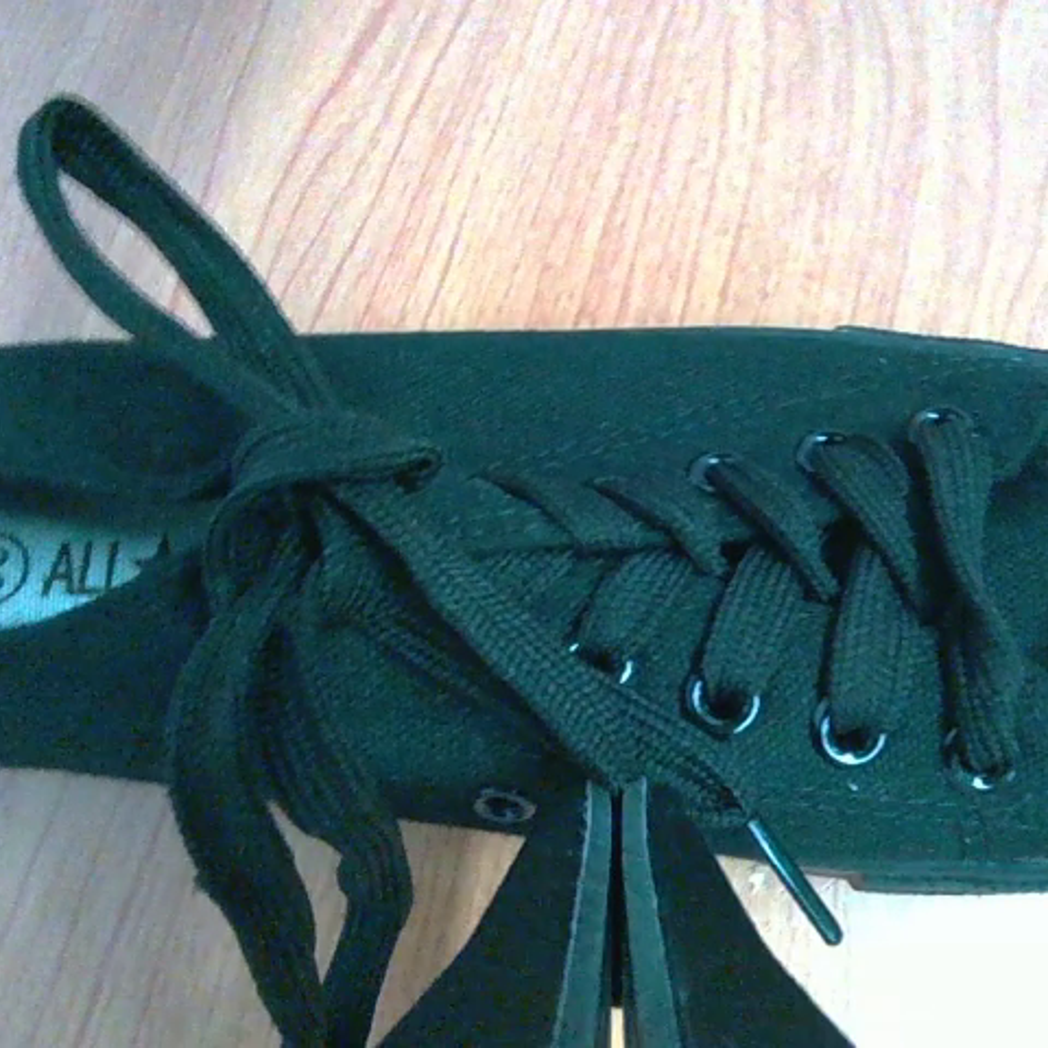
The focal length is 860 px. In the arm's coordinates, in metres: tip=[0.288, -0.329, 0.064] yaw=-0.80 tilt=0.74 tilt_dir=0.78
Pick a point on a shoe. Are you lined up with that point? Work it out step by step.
Shoe: pixel (942, 612)
Going straight down, the gripper lands at: (618, 836)
Error right in the picture ~ 0.041 m
Error up in the picture ~ 0.027 m
Picture right, in the arm's axes = (cos(yaw), sin(yaw)) = (cos(-0.80), sin(-0.80)) = (0.697, -0.717)
Picture up, in the arm's axes = (-sin(yaw), cos(yaw)) = (0.717, 0.697)
Move = error right * picture right + error up * picture up = 0.041 * (0.697, -0.717) + 0.027 * (0.717, 0.697) = (0.048, -0.011) m
New position = tip + move = (0.288, -0.329) + (0.048, -0.011) = (0.336, -0.340) m
Length of the move = sqrt(0.048**2 + (-0.011)**2) = 0.049 m
Lined up (within 0.02 m)? 0.049 >= 0.02, so no
